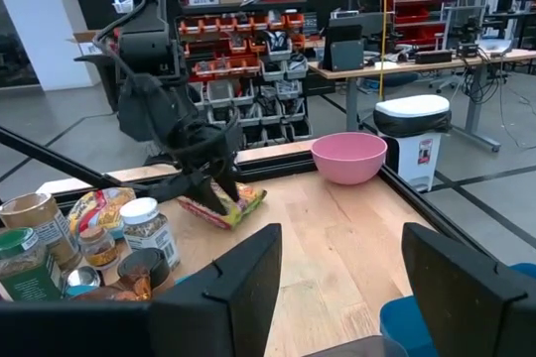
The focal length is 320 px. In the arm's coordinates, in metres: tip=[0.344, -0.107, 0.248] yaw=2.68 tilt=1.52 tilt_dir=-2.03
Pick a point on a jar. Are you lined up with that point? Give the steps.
Jar: at (146, 227)
Spot straight below the gripper: below the picture
Error right in the picture ≈ -0.229 m
Error up in the picture ≈ 0.254 m
Picture right, in the arm's axes = (cos(yaw), sin(yaw)) = (cos(2.68), sin(2.68)) = (-0.895, 0.445)
Picture up, in the arm's axes = (-sin(yaw), cos(yaw)) = (-0.445, -0.895)
Move = error right × picture right + error up × picture up = -0.229 × (-0.895, 0.445) + 0.254 × (-0.445, -0.895) = (0.092, -0.329) m
New position = tip + move = (0.344, -0.107) + (0.092, -0.329) = (0.436, -0.436) m
Length of the move = √(0.092² + (-0.329)²) = 0.342 m
Lined up (within 0.02 m)? 0.342 ≥ 0.02, so no
